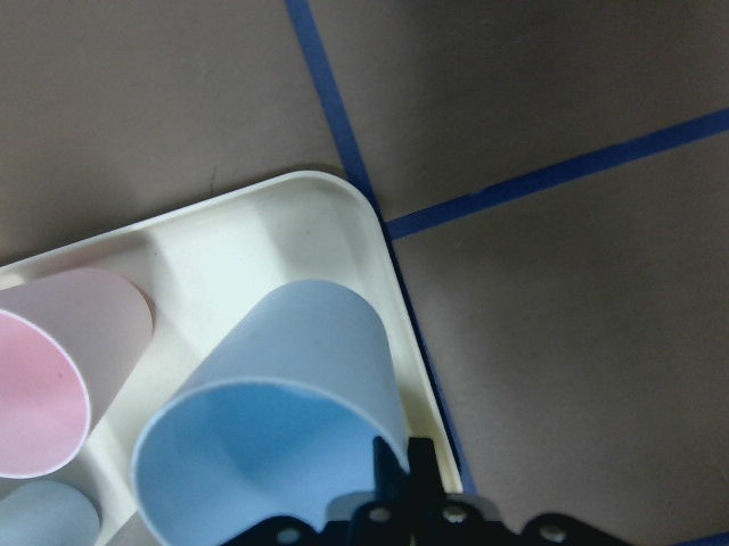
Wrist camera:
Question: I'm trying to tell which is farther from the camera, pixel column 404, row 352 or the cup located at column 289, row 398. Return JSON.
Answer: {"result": "pixel column 404, row 352"}

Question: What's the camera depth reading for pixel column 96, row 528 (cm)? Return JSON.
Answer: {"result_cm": 31.2}

